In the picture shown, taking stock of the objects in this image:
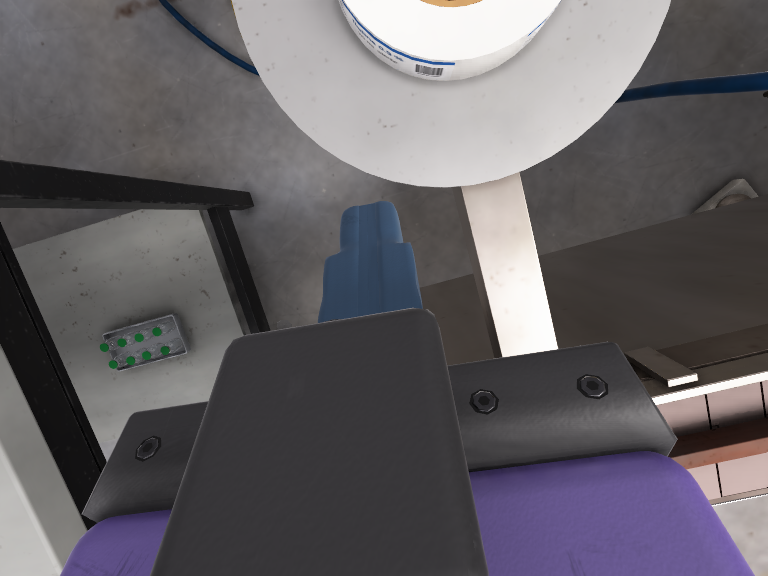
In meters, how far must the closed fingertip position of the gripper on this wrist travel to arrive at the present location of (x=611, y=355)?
0.103

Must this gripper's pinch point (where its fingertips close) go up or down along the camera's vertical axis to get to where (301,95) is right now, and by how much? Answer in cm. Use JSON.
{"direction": "up", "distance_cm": 9.4}

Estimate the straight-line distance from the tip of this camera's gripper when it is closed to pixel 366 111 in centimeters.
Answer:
11.7

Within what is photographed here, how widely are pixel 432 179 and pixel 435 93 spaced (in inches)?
1.92

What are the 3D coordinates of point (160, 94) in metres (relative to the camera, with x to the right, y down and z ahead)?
(-0.632, -0.547, 1.134)

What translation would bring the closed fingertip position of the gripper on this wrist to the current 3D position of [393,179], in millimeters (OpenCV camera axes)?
(10, -45, 88)

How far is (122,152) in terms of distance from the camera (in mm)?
1169

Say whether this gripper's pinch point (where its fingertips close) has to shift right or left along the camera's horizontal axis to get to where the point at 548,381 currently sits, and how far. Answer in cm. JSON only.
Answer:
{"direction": "right", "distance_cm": 3.2}

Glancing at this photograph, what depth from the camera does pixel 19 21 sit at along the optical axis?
111.6cm

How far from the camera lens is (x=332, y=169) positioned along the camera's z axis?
114.8cm

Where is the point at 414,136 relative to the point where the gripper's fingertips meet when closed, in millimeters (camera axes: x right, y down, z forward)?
(22, -70, 83)

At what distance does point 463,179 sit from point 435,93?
5.2 centimetres

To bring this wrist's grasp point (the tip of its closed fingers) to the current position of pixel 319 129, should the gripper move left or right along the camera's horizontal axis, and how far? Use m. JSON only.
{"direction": "left", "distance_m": 0.035}

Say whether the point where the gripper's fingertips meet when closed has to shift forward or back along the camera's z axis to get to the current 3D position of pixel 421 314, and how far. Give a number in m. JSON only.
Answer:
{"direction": "back", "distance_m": 0.101}

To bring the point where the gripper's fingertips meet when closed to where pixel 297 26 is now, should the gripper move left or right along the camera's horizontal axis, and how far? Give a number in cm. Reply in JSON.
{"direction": "left", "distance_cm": 4.6}

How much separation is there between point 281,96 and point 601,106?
0.187 meters

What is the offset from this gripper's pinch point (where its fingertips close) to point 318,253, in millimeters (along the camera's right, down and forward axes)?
(-192, -82, 1039)

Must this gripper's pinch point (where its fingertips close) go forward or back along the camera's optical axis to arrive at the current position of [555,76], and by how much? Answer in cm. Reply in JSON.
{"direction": "forward", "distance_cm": 7.3}

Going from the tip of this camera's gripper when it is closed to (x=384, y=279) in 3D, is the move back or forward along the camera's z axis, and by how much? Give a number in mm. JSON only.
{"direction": "back", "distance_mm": 45}

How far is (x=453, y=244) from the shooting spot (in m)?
1.171
